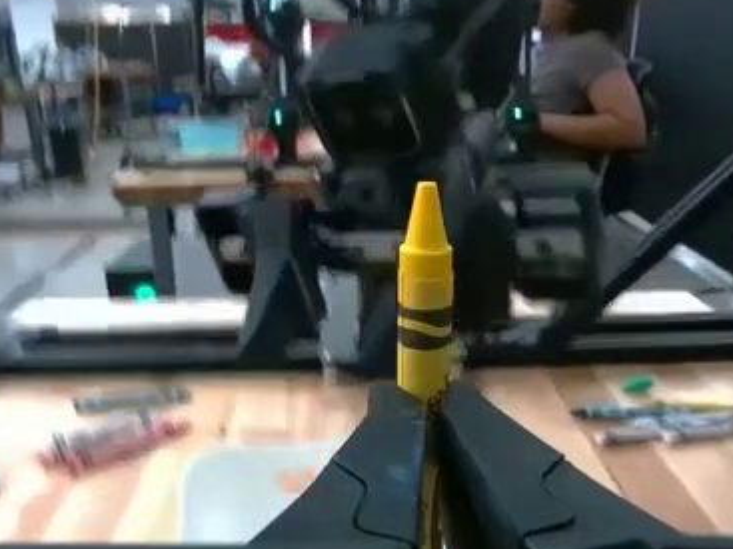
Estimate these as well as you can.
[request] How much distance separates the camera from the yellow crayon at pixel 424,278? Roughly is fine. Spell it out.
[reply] Ninety-eight millimetres.
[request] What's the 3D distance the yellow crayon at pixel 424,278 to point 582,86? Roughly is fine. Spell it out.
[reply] One thousand seven hundred forty-six millimetres.
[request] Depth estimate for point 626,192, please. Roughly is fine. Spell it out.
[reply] One thousand nine hundred sixty-seven millimetres.
